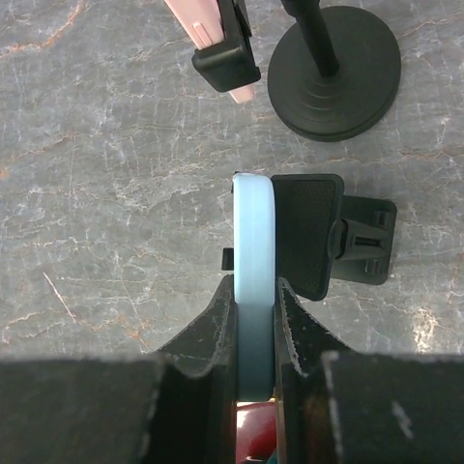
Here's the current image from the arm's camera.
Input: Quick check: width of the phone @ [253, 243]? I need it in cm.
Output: 1.2 cm.
